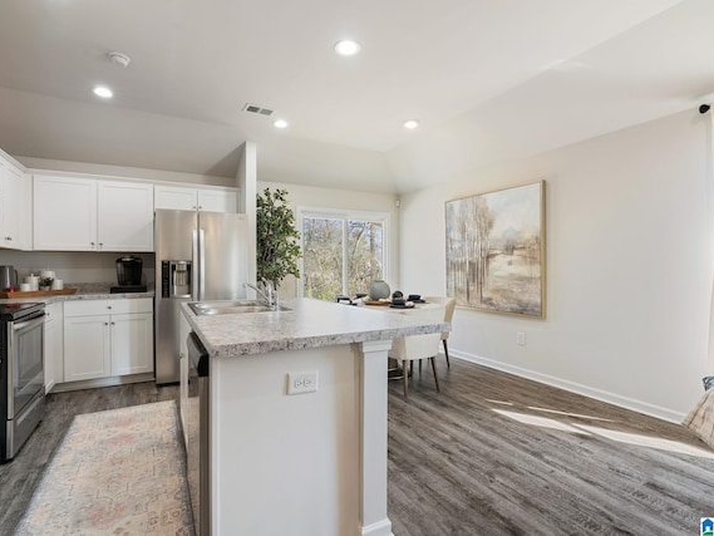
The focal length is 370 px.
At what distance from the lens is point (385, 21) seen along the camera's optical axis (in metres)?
2.32

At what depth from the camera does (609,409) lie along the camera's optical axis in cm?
320

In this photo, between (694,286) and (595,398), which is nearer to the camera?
(694,286)

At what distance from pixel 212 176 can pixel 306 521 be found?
4290 mm

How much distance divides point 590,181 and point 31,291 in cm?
537

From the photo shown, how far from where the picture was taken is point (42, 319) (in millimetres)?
2728

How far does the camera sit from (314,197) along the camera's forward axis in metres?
5.42

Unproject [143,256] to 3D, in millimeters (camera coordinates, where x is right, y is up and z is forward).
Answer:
(-2536, 133, 4286)

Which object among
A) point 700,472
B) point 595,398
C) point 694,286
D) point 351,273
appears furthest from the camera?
point 351,273

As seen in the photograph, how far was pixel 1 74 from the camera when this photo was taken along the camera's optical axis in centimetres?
291

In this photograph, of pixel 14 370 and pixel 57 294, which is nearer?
pixel 14 370

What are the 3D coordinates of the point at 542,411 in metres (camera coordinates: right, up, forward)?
(1.56, -1.21, 3.14)

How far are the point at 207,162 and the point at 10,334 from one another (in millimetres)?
2841

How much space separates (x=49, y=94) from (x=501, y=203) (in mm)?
4668

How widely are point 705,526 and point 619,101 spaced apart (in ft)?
9.64

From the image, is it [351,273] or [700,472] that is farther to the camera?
[351,273]

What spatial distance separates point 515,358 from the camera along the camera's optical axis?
13.8 feet

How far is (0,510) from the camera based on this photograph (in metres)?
1.76

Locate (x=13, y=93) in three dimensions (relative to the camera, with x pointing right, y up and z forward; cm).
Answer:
(-307, 155, 318)

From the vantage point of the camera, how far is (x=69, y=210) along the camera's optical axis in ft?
12.1

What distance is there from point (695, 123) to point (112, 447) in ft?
15.8

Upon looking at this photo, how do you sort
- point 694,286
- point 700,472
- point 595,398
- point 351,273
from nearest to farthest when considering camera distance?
point 700,472 → point 694,286 → point 595,398 → point 351,273

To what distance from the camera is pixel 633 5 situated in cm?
221
